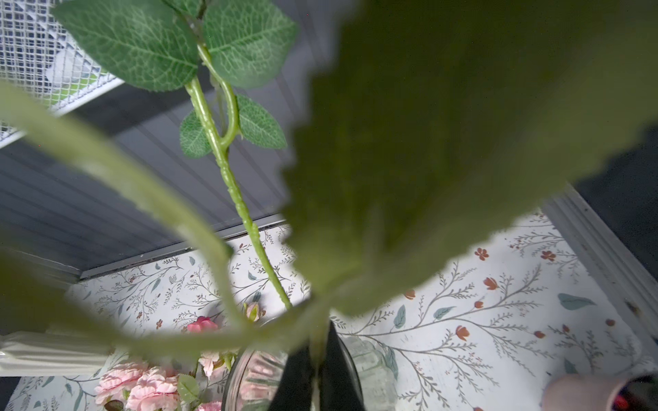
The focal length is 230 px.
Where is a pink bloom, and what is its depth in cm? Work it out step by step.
Position in the image: (154, 394)
Opposite edges: (132, 388), (177, 388)
Size in the image = 177 - 132 = 45 px
Physical size ≈ 6.6 cm
Distance from the camera = focal length · physical size / size in the image = 230 · 6.6 / 45 = 33.7 cm
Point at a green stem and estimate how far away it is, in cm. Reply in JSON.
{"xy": [218, 143], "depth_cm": 11.3}
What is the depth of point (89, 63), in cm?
17.0
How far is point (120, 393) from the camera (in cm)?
36.8
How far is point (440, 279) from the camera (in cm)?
34.0
